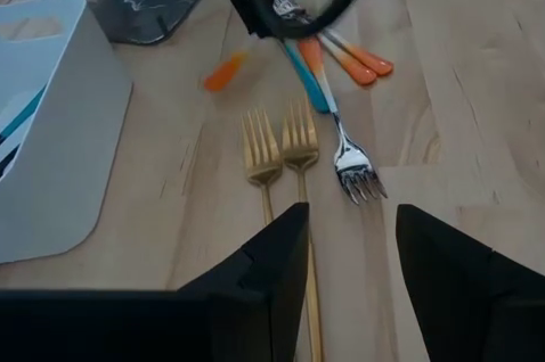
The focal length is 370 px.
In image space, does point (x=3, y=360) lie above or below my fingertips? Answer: Below
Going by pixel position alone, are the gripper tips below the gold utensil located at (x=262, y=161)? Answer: Yes
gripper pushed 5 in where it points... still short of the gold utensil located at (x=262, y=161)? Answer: Yes
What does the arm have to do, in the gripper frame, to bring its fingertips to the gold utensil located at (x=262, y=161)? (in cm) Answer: 5.7 cm to the left / 3.9 cm down / 16.2 cm forward
